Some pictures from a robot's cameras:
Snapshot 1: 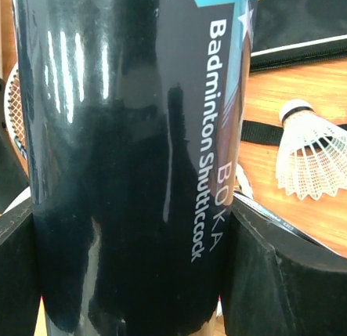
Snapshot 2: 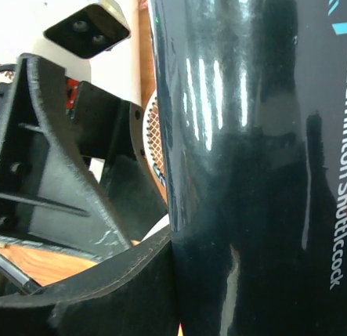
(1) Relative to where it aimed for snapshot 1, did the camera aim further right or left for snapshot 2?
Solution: left
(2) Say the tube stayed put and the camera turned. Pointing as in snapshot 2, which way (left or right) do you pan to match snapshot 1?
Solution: right
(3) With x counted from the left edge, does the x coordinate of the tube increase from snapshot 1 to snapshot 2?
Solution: yes
